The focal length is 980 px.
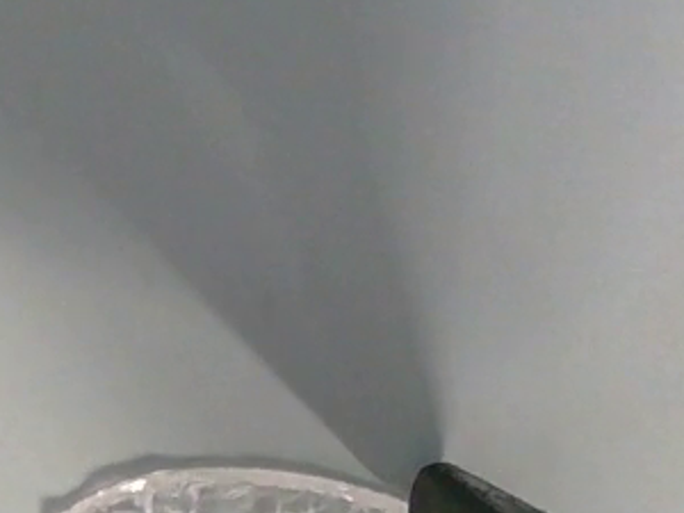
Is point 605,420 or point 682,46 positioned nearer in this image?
point 682,46

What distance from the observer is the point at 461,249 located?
13.2 centimetres

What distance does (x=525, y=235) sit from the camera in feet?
0.42

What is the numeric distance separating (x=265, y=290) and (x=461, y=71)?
40 mm

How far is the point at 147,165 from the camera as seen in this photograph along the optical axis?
5.24 inches

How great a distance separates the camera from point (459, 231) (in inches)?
5.13

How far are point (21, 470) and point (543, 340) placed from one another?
95 millimetres

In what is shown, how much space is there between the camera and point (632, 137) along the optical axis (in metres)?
0.12

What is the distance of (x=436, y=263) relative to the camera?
0.437 feet

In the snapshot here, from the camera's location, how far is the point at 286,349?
0.14 m

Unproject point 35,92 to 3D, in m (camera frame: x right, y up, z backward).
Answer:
(-0.041, 0.022, -0.130)

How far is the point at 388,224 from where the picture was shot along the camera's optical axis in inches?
5.18

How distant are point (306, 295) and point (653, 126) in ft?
0.15

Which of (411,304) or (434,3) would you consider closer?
(434,3)

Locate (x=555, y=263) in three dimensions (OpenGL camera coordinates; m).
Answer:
(0.025, -0.001, -0.130)

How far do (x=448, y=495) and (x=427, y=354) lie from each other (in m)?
0.02

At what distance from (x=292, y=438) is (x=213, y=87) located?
0.06 m

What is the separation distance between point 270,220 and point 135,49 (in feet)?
0.09

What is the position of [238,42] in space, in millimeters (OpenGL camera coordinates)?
(-13, 26, -122)

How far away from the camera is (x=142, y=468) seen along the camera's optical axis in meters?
0.16
